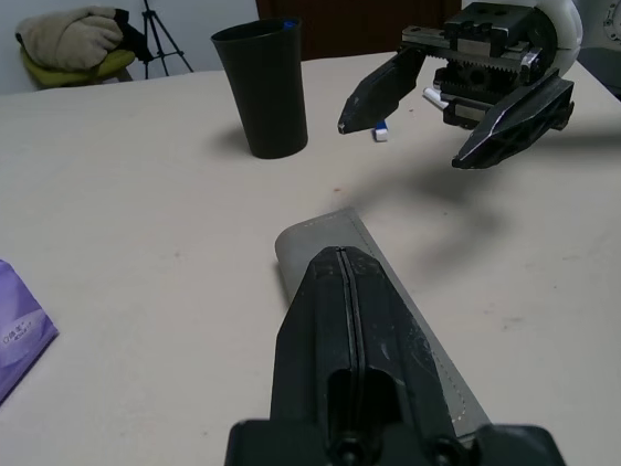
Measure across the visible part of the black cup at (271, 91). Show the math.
True size ≈ 13.1 cm
Edge pixels: (254, 22), (287, 154)
Size in pixels = sqrt((287 - 254)^2 + (154 - 22)^2) = 136 px
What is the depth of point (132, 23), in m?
2.173
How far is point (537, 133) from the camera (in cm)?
20.7
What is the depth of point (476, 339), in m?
0.209
